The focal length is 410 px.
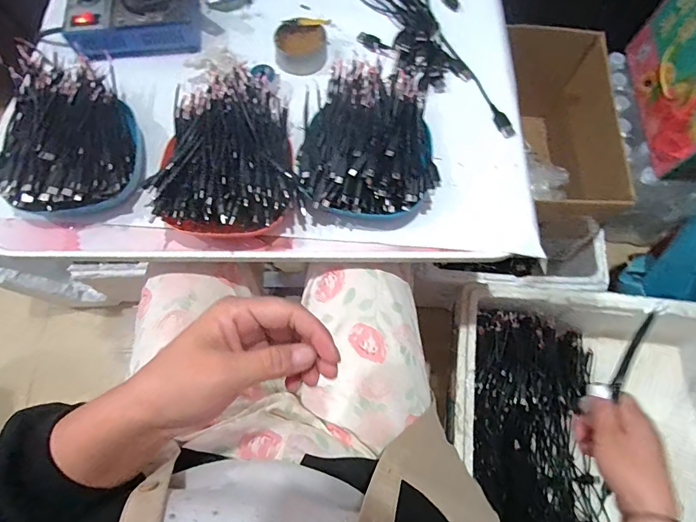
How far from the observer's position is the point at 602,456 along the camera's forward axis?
37.7 cm

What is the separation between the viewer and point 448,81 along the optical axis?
19.55 inches

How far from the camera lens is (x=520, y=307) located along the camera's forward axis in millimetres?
662

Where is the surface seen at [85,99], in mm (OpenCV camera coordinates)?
(-277, -170, 428)

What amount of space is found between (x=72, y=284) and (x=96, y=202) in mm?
543

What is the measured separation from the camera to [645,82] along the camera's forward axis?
0.80 metres

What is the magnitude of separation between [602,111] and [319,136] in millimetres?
565

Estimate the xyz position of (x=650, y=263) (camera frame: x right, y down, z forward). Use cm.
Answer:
(53.5, 0.5, 71.6)

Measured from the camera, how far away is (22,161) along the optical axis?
15.38 inches

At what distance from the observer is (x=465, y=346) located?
2.065 ft

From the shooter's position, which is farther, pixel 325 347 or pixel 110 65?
pixel 110 65

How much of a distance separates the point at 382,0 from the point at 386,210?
32.6 centimetres

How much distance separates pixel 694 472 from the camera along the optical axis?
65.4 centimetres

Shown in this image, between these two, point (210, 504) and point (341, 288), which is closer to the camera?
point (210, 504)

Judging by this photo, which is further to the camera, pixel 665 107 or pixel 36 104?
pixel 665 107

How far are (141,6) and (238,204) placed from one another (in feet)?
1.05

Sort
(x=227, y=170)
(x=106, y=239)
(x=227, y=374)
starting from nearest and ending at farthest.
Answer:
(x=227, y=374), (x=227, y=170), (x=106, y=239)

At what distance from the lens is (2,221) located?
1.423 ft

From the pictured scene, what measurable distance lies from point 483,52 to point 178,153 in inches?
15.30

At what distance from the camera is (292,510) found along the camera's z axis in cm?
27.0

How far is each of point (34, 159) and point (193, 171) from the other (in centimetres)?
15.7

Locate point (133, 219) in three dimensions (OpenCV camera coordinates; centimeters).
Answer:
(-23.2, -4.5, 43.9)

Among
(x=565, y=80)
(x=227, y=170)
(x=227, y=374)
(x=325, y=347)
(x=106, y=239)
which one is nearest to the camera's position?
(x=227, y=374)
